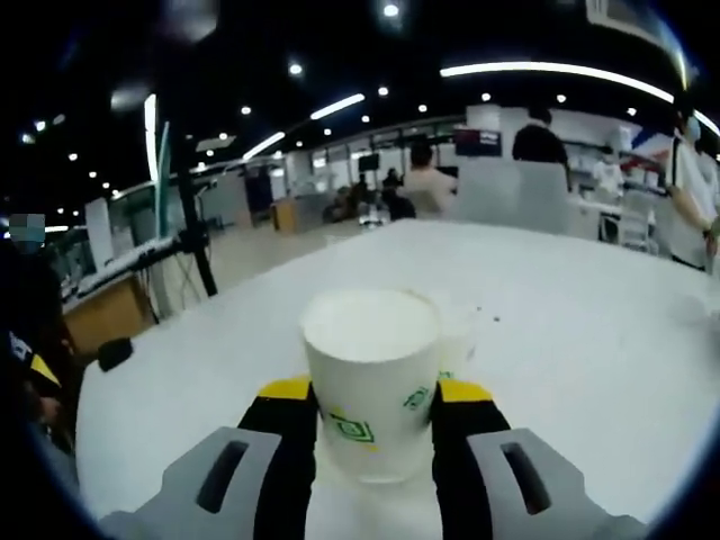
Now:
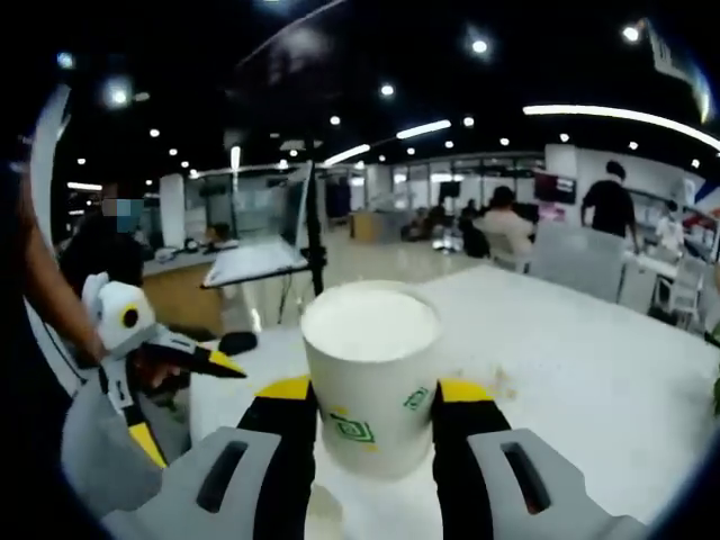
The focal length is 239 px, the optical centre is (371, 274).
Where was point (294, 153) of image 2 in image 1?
[210, 153]
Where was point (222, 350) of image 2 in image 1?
[101, 366]
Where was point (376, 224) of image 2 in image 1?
[298, 210]
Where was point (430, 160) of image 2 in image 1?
[348, 139]
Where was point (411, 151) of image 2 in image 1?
[327, 132]
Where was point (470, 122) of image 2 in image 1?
[385, 91]
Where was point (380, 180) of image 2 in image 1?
[299, 166]
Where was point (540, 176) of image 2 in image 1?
[461, 132]
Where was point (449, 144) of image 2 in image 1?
[366, 119]
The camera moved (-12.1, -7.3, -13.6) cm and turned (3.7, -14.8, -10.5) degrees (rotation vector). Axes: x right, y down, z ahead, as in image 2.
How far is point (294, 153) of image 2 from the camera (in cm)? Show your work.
Match in image 1: (210, 153)
Lens distortion: too large to triangulate
Depth by eye ≈ 556.3 cm
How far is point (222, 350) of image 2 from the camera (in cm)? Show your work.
Match in image 1: (101, 366)
Lens distortion: too large to triangulate
Depth by eye ≈ 42.9 cm
